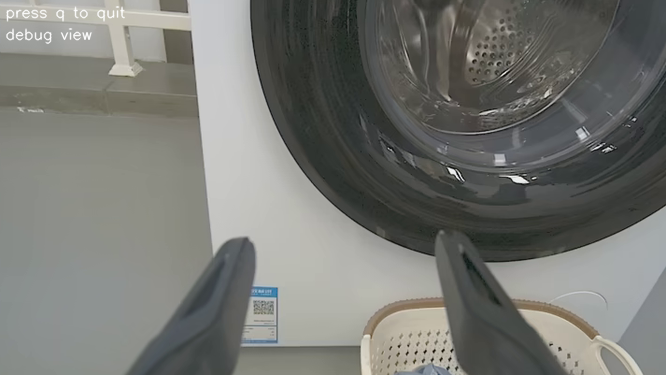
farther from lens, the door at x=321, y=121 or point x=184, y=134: point x=184, y=134
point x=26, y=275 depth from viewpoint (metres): 0.722
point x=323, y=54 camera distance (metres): 0.391
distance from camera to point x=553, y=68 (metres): 0.459
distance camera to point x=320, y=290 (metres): 0.562
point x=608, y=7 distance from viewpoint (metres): 0.414
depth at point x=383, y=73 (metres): 0.441
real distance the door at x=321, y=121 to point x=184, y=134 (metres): 0.808
